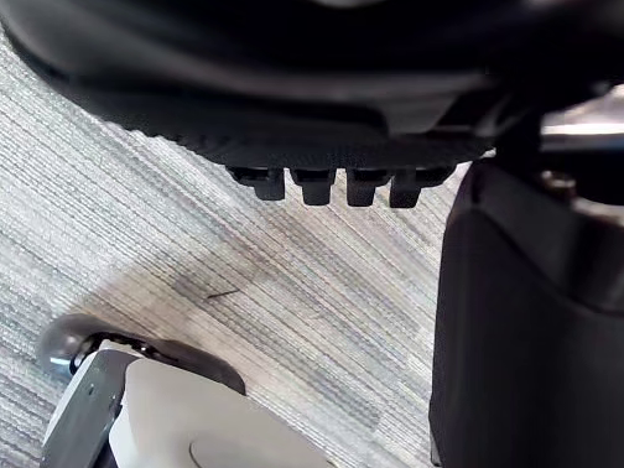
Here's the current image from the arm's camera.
Please tell me the depth of point column 575, row 178 as seen from the camera. The distance from the camera to point column 575, row 178 is 6.9 centimetres.
How far is point column 575, row 178 located from point column 216, row 433? The distance of point column 575, row 178 from point column 216, row 433 is about 17.8 centimetres.
Is the distance from the camera to point column 604, row 251 greater than the distance to point column 207, row 424? Answer yes or no. no
Camera distance of point column 0, row 130? Point column 0, row 130 lies at roughly 38.2 centimetres from the camera.
Give me the direct distance from point column 604, row 251 to point column 328, row 77. Measured point to point, point column 604, row 251 and point column 328, row 77 are 5.8 centimetres apart.
Verify: point column 216, row 433 has smaller depth from the camera than point column 328, row 77. Answer yes or no. no
